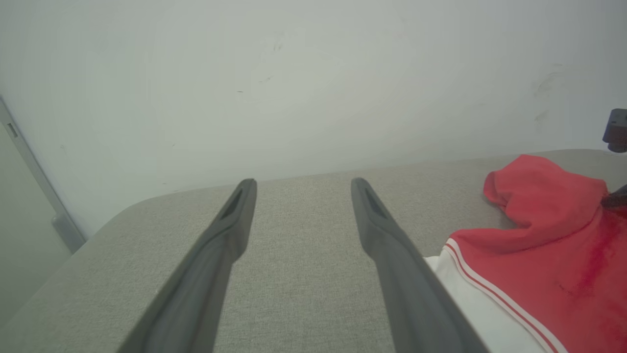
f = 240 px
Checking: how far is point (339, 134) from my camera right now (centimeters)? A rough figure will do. Estimated at 66 cm.
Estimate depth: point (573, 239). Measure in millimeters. About 225 mm.
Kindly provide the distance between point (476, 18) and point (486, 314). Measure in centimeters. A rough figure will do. Somewhere around 65 cm.
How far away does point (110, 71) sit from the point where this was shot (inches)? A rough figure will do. Somewhere near 22 in.
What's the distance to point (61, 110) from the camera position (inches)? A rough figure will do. About 23 in from the camera.
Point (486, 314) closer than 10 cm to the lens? No
